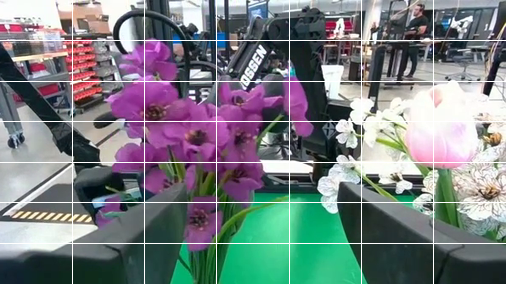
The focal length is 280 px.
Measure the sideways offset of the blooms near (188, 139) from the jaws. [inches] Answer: left 1.4 in
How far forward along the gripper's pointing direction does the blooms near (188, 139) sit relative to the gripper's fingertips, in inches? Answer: ~2.1 in
